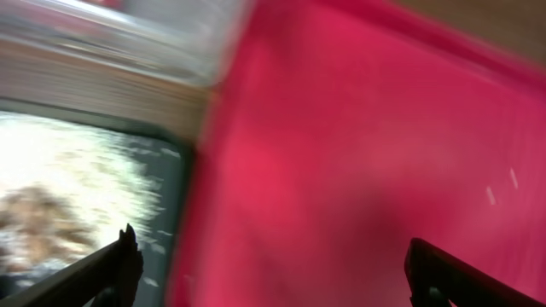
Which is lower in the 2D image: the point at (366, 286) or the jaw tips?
the point at (366, 286)

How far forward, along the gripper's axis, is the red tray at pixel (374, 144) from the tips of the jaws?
15.0 centimetres

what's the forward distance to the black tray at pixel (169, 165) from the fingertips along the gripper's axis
11.0 centimetres

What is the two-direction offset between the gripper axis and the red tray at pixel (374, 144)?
8.8 centimetres right, 2.7 centimetres down

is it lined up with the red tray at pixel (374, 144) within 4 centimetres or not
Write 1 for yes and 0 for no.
0

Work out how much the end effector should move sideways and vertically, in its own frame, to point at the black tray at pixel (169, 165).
7.7 centimetres left, 2.5 centimetres down

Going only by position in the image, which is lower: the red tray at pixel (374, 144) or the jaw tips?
the jaw tips

